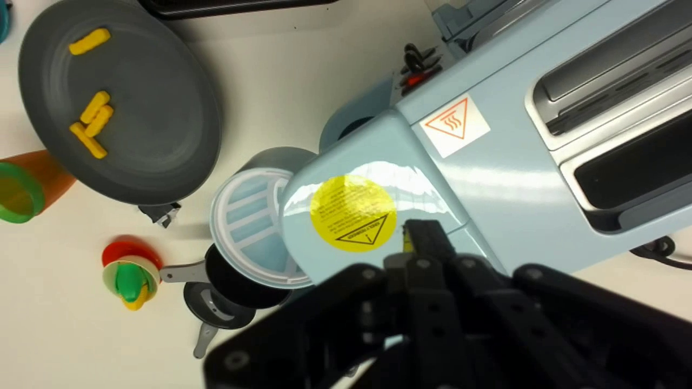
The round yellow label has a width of 65 mm.
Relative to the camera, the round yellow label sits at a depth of 289 mm.
